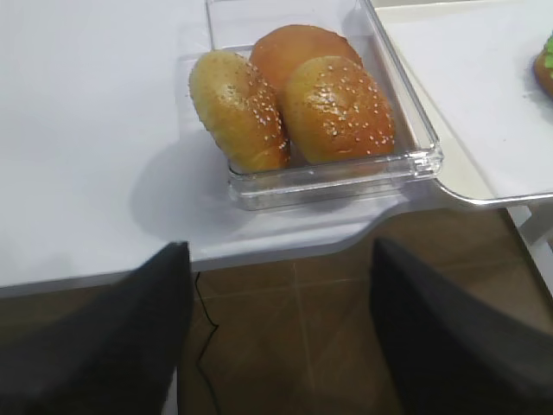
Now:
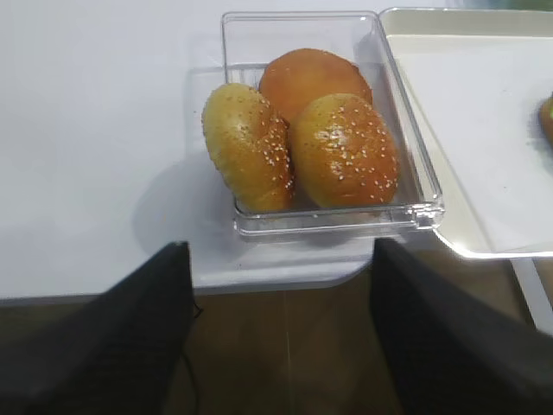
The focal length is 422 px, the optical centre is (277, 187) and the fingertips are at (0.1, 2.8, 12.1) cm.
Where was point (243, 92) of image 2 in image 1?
[229, 55]
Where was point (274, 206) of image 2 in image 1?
[269, 166]
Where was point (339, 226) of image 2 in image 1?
[337, 181]
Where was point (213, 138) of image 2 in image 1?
[201, 100]
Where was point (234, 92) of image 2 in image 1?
[219, 55]
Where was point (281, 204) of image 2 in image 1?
[276, 165]
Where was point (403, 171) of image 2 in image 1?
[399, 130]
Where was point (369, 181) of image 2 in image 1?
[364, 136]
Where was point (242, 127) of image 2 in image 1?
[229, 86]
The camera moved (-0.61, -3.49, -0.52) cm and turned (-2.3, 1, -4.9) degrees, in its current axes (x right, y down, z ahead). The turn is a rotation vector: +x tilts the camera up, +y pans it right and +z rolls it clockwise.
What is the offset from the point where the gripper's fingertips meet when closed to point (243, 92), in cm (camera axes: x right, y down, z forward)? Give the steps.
In image 1: (229, 55)
Lens distortion: small
With the camera's turn undone = (229, 55) rotated by (2.3, -1, 4.9) degrees = (233, 32)
Parallax in y = 32 − 92 = -60 px
Pixels from centre = 32 − 187 = -155 px
Depth = (focal length × move down − pixels from centre × move ahead) ÷ parallax = (422 × (-3.49) − (-155) × (-0.52)) ÷ (-60) = (-1472.78 − 80.6) ÷ (-60) = -1553.38 ÷ (-60) = 25.9 cm
Right of the camera = (x − centre x) × depth ÷ focal length = (243 − 277) × 25.9 ÷ 422 = -2.1 cm
Down from the camera = (y − centre y) × depth ÷ focal length = (92 − 187) × 25.9 ÷ 422 = -5.8 cm
Offset = (right, down, depth) − fingertips = (-2.1, -5.8, 25.9) − (0.1, 2.8, 12.1) = (-2.2, -8.6, 13.8) cm
If I closed now, would that point be between the fingertips? no
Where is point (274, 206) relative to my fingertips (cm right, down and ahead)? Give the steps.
In image 1: (269, 166)
Lens distortion: small
With the camera's turn undone = (269, 166) rotated by (2.3, -1, 4.9) degrees = (264, 148)
Parallax in y = 148 − 206 = -58 px
Pixels from centre = 148 − 187 = -39 px
Depth = (focal length × move down − pixels from centre × move ahead) ÷ parallax = (422 × (-3.49) − (-39) × (-0.52)) ÷ (-58) = (-1472.78 − 20.28) ÷ (-58) = -1493.06 ÷ (-58) = 25.7 cm
Right of the camera = (x − centre x) × depth ÷ focal length = (274 − 277) × 25.7 ÷ 422 = -0.2 cm
Down from the camera = (y − centre y) × depth ÷ focal length = (206 − 187) × 25.7 ÷ 422 = 1.2 cm
Offset = (right, down, depth) − fingertips = (-0.2, 1.2, 25.7) − (0.1, 2.8, 12.1) = (-0.3, -1.6, 13.6) cm
If I closed now, would that point be between the fingertips? no
